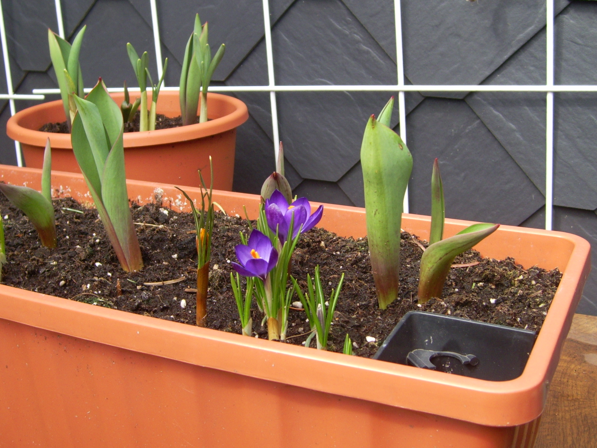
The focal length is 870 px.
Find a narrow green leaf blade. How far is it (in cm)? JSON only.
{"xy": [384, 202], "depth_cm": 57.7}
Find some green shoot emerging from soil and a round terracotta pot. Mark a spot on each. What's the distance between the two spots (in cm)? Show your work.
Green shoot emerging from soil: pixel (202, 242), depth ≈ 58.2 cm
Round terracotta pot: pixel (147, 147), depth ≈ 82.2 cm
Gap in the image plane ≈ 10.4 cm
Depth gap = 82.2 − 58.2 = 24.0 cm
Straight-line distance = √(gap in the image plane² + depth gap²) = √(10.4² + 24.0²) = 26.2 cm
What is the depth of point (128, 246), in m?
0.668
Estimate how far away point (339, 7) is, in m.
0.944
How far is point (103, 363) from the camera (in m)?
0.568
